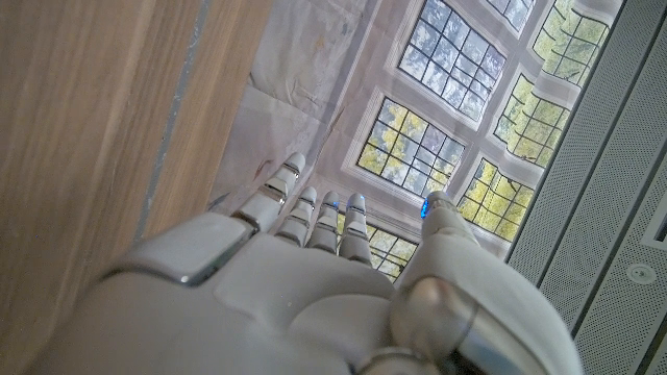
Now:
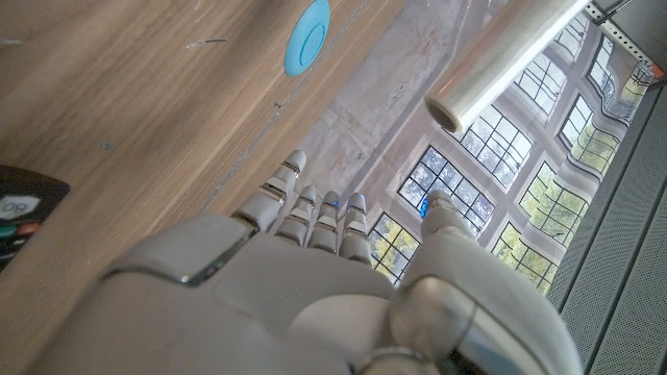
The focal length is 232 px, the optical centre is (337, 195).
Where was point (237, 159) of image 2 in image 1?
[186, 46]
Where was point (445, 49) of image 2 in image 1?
out of view
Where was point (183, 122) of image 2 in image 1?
out of view
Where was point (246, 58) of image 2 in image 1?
out of view
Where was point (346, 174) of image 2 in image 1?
[332, 59]
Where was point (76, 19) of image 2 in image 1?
out of view
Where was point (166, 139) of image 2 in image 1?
out of view
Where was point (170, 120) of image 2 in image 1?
out of view
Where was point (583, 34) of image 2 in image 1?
out of view
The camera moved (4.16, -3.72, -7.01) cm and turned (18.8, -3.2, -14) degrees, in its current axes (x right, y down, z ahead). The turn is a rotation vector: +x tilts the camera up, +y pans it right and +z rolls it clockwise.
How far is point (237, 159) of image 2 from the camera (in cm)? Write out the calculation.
Same point in image 1: (186, 46)
Lens distortion: small, but non-square pixels can throw off triangulation
Depth by eye ≈ 35.2 cm
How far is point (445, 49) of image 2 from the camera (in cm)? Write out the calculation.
Same point in image 1: out of view, so can't triangulate
Depth by eye ≈ 74.0 cm
